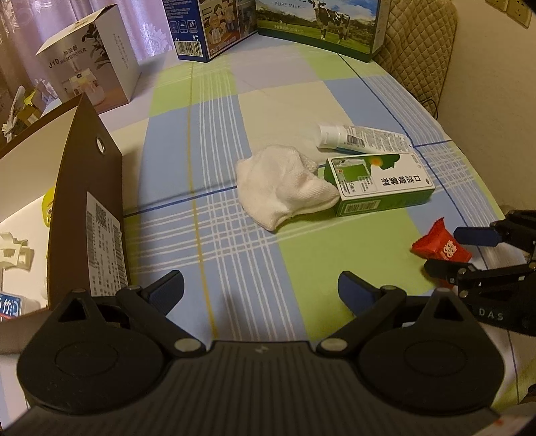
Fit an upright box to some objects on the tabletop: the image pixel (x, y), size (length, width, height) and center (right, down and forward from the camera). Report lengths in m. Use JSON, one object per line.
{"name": "white cloth", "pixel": [278, 183], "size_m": [0.082, 0.075, 0.054], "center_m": [0.013, -0.034, 0.226]}

